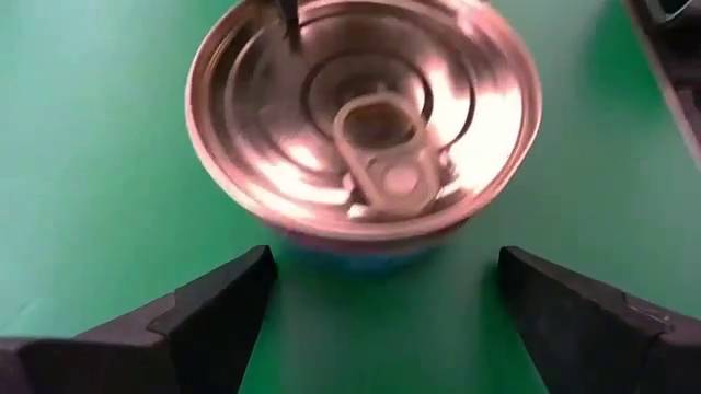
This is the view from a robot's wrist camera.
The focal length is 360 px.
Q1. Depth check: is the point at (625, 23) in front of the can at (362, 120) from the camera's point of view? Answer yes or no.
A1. no

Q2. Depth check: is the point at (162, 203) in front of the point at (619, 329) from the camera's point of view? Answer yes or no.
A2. no

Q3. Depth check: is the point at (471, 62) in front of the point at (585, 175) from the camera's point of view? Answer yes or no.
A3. yes

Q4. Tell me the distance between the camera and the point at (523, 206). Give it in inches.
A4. roughly 4.7 inches

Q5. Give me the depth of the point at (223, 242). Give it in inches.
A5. roughly 4.4 inches

